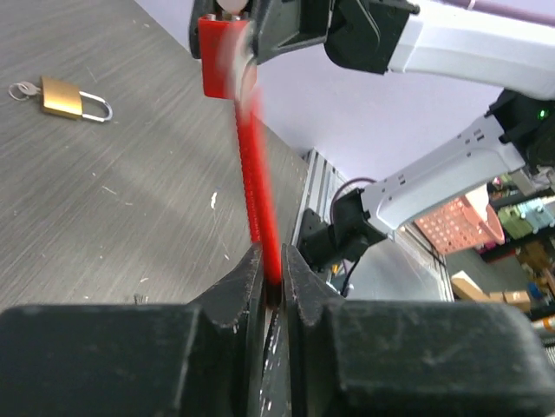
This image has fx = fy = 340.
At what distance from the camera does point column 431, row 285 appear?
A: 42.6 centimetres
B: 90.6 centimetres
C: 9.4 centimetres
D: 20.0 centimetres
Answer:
B
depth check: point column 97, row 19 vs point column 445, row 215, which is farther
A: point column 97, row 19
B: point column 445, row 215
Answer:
B
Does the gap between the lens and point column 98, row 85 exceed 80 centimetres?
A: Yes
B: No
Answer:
B
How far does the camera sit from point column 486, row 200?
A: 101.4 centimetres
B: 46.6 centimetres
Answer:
A
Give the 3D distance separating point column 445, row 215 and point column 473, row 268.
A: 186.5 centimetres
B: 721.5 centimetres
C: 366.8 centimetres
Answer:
C
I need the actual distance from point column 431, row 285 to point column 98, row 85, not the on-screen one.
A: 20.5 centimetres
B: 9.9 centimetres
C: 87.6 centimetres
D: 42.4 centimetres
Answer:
C
